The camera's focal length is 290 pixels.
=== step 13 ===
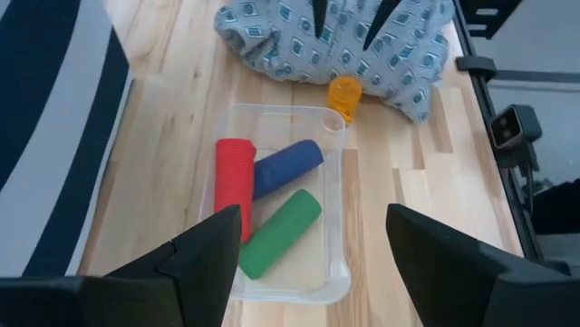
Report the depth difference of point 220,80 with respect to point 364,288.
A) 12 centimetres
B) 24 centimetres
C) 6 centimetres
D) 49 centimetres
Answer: A
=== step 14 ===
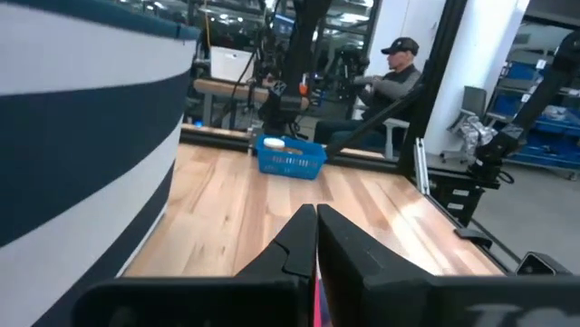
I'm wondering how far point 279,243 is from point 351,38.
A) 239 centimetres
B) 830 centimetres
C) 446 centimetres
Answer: C
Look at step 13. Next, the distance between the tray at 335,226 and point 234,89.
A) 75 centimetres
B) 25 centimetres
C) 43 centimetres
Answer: B
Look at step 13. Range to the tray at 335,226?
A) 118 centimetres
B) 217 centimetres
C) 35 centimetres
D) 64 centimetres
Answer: C
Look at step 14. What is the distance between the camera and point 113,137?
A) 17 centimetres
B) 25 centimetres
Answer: A
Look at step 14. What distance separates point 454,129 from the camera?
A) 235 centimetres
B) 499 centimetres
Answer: B
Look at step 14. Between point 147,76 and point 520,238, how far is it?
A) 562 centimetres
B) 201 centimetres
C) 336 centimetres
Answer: C
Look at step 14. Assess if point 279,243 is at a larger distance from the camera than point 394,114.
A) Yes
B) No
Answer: B
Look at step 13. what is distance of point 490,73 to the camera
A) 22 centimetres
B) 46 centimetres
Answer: B
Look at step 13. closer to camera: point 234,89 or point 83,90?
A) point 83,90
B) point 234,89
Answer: A
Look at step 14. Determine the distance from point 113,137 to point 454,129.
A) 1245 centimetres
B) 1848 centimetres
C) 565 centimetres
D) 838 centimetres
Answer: C
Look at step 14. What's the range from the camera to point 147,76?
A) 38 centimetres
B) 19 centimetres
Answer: B
